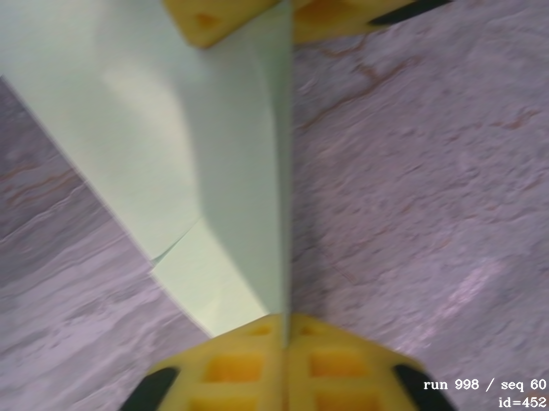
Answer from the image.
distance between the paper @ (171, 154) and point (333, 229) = 61 millimetres
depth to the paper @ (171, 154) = 117 millimetres
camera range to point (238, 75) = 119 millimetres
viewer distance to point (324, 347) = 71 millimetres
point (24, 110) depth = 121 millimetres
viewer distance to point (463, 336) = 108 millimetres
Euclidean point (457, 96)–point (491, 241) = 50 millimetres
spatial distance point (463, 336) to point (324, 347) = 63 millimetres
